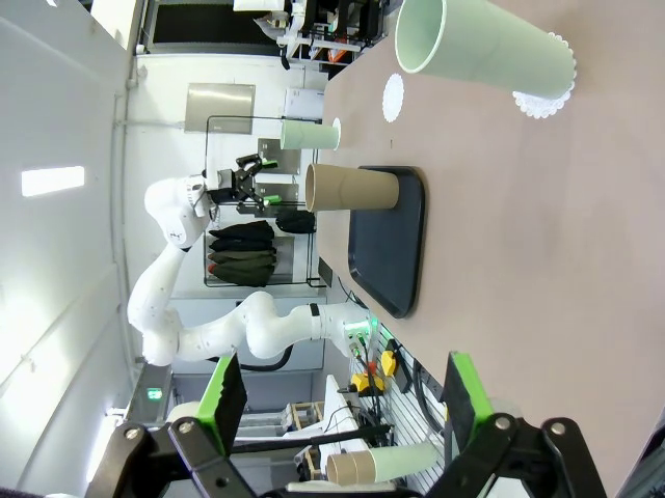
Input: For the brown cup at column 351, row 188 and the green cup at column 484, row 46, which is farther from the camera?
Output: The brown cup
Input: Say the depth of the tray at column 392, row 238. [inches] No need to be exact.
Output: Approx. 27 inches
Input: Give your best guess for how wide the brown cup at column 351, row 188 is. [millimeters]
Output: Approx. 72 millimeters
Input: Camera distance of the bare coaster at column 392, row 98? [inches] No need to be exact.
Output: Approx. 27 inches
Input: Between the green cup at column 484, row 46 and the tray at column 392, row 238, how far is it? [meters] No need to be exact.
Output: Approx. 0.47 meters
